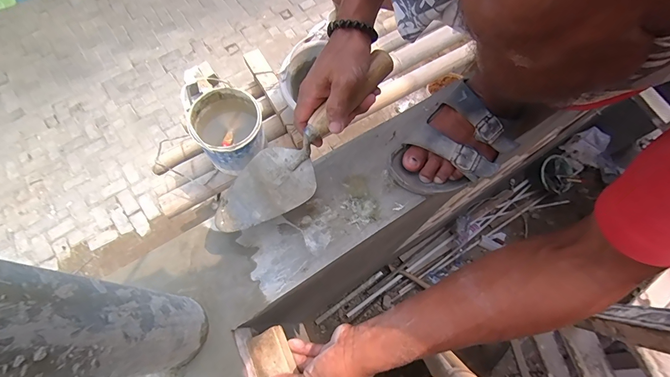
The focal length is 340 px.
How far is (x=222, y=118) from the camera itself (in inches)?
37.11

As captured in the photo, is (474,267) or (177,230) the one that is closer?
(474,267)

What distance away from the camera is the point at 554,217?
2.021 m

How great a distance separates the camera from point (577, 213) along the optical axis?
197.3 centimetres

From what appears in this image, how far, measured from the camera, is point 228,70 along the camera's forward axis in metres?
2.585

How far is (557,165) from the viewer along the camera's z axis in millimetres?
1982

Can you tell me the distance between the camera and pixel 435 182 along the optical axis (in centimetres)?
46.2

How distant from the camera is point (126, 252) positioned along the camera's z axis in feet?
7.109

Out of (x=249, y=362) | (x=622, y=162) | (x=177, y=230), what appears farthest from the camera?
(x=177, y=230)

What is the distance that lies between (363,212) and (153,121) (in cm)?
242.2

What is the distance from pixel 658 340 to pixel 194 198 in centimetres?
98.3

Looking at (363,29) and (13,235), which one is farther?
(13,235)

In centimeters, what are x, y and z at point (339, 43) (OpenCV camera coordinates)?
(0.4, -15.1, 35.9)

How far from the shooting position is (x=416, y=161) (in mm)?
460

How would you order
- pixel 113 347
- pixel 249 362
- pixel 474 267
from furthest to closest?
pixel 249 362
pixel 474 267
pixel 113 347

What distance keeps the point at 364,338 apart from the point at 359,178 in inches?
7.99

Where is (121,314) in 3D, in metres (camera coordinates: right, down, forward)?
(-0.142, 0.084, 0.225)

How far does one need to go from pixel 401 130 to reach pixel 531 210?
1.883m

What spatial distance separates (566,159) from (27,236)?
10.824 feet

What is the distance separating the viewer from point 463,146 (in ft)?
1.464

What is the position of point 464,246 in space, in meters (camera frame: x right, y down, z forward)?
(0.750, 0.338, 2.002)

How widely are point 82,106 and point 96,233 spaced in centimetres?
90.1

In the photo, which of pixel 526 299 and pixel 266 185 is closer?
pixel 526 299
